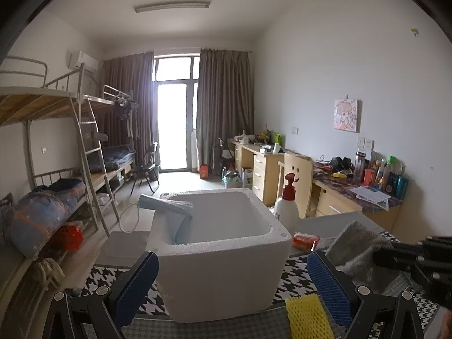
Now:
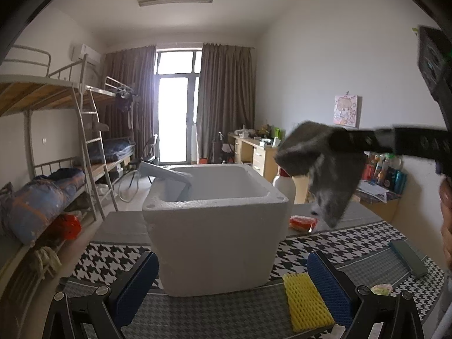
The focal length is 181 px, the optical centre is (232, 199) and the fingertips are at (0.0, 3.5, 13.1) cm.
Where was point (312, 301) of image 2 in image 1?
[313, 324]
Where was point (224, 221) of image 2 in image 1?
[226, 262]
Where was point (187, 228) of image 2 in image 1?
[190, 270]
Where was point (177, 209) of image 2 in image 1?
[181, 254]
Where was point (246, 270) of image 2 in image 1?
[249, 299]
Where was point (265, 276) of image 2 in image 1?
[268, 301]
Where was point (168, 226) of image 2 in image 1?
[171, 268]
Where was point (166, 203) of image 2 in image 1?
[169, 246]
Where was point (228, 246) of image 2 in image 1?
[231, 281]
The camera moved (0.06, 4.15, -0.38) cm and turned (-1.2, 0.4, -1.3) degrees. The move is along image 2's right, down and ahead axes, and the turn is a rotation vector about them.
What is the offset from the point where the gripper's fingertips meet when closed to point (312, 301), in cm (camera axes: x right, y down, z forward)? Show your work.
Same point in image 1: (313, 324)
Lens distortion: too large to triangulate
Depth by eye ≈ 22.7 cm
Right of the camera ≈ 12.4 cm
Down from the camera ≈ 15.8 cm
From the fingertips = (right, down, depth) − fingertips = (12.4, 15.8, 22.7) − (0.0, 3.5, 13.1) = (12.4, 12.3, 9.6) cm
Is that point where the fingertips would close? no
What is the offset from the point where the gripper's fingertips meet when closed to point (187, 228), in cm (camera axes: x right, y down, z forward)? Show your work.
Same point in image 1: (190, 270)
Lens distortion: too large to triangulate
Depth by eye ≈ 19.0 cm
Right of the camera ≈ -4.9 cm
Down from the camera ≈ 3.2 cm
From the fingertips = (right, down, depth) − fingertips = (-4.9, 3.2, 19.0) − (0.0, 3.5, 13.1) = (-4.9, -0.3, 5.9) cm
Is that point where the fingertips would close? no
